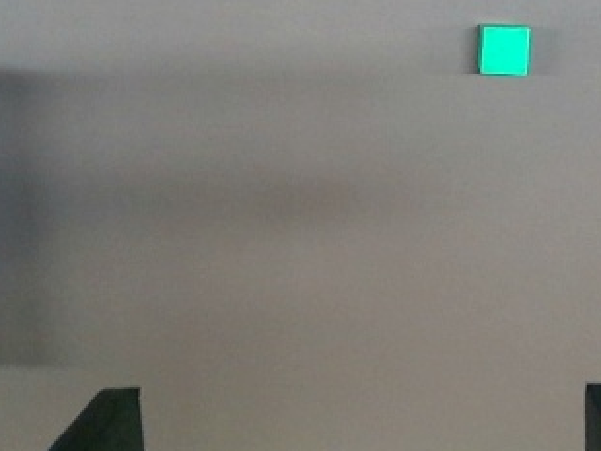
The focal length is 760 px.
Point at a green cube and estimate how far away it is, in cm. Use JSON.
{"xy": [502, 43], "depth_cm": 56.7}
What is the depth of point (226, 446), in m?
0.687
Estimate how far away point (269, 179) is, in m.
0.631
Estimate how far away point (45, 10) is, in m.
0.603
